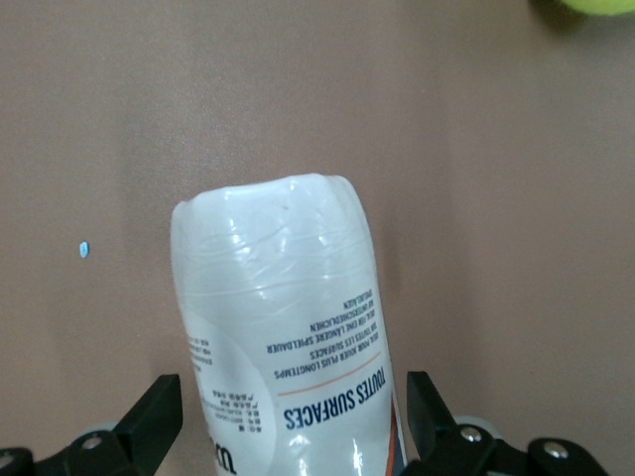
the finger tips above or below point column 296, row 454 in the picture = above
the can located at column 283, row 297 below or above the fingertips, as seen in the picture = above
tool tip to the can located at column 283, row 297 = 2.5 in
